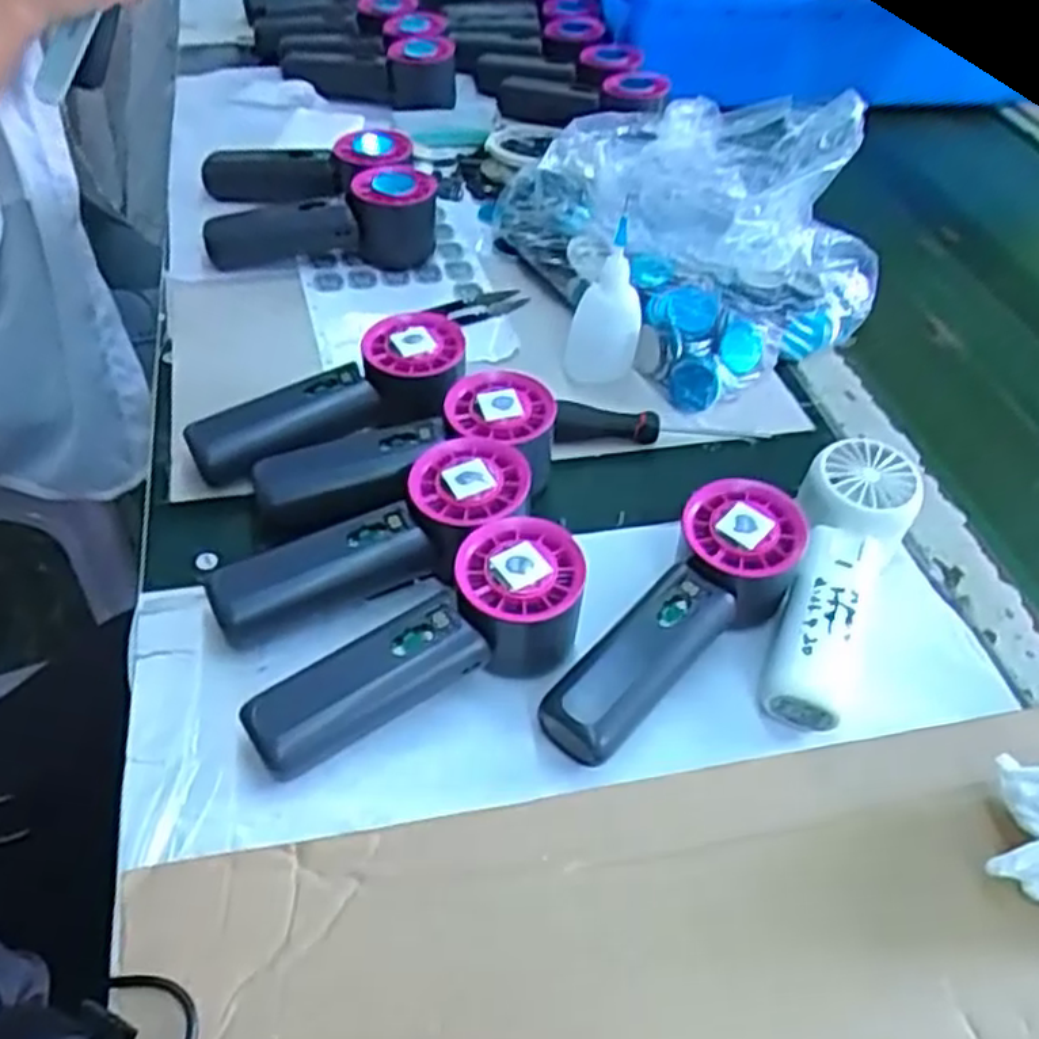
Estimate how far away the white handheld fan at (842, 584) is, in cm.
44.5
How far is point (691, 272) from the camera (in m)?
0.583
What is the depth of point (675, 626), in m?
0.401
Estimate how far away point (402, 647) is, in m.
0.373
